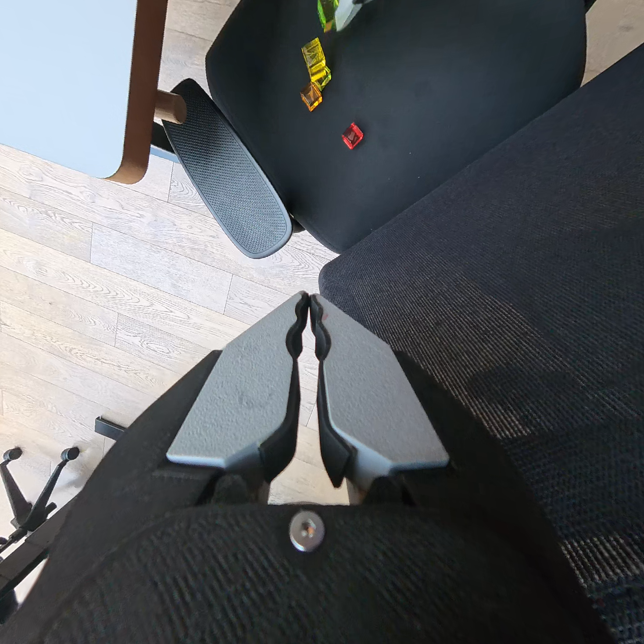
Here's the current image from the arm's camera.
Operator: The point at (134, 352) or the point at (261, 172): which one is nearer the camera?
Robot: point at (261, 172)
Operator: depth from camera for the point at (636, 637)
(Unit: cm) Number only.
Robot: 7.9
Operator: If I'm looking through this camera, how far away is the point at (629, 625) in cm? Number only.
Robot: 8.0
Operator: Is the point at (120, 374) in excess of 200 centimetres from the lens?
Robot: no
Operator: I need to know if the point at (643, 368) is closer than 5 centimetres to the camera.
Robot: no
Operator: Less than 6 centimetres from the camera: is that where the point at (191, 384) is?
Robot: no
